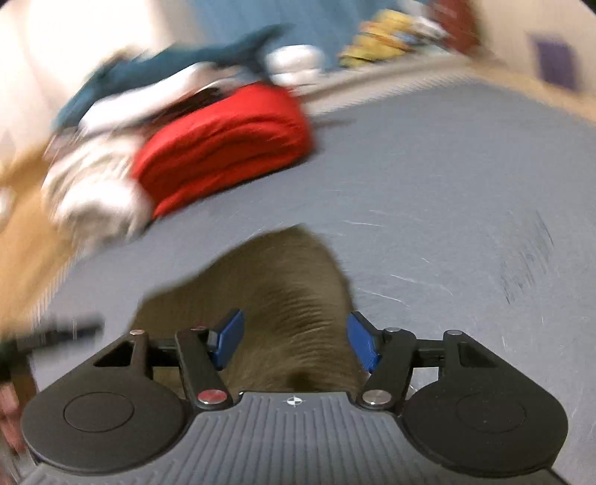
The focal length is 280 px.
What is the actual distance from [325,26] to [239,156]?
4.208 ft

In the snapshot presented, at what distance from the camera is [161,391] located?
5.6 cm

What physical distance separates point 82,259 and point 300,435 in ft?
4.59

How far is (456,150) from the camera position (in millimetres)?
513

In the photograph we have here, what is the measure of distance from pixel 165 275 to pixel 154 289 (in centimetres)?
4.2

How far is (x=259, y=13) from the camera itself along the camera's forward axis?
49.86 inches

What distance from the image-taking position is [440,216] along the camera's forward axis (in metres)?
0.38

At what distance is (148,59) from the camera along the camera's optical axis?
2.398ft

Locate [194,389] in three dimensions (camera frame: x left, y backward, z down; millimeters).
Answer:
(26, -61, 34)

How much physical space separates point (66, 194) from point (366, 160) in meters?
1.13

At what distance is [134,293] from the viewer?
56.6 centimetres

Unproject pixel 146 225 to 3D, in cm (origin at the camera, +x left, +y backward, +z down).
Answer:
(53.7, -89.5, -9.9)

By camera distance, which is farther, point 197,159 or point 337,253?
point 197,159

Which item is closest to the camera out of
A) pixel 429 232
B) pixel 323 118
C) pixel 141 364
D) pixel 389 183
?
pixel 141 364

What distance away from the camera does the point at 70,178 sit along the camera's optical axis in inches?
31.99

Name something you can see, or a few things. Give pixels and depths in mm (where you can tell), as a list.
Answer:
- bed (447, 187): 428 mm
- blue plush shark (167, 72): 748 mm
- pants (283, 299)

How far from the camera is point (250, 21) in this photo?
1302mm

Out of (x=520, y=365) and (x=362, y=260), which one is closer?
(x=520, y=365)
